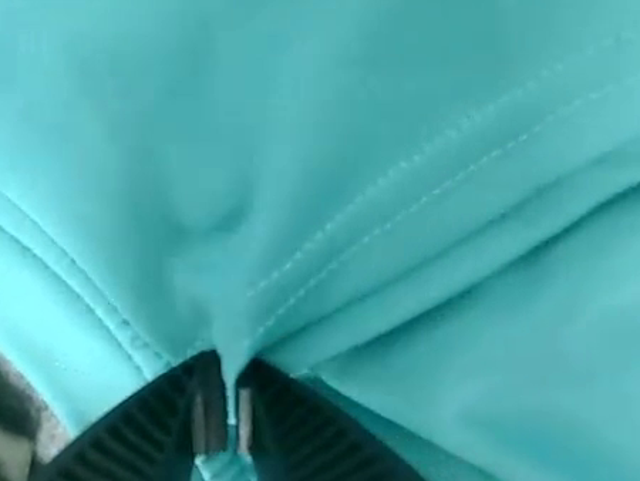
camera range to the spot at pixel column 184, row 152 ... 4.4 inches
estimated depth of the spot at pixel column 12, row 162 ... 4.2 inches
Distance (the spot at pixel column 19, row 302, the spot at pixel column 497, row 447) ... 3.8 inches
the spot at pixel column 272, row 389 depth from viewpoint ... 4.5 inches
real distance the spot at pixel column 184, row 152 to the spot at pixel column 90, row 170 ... 0.6 inches
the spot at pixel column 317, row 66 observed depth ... 4.2 inches
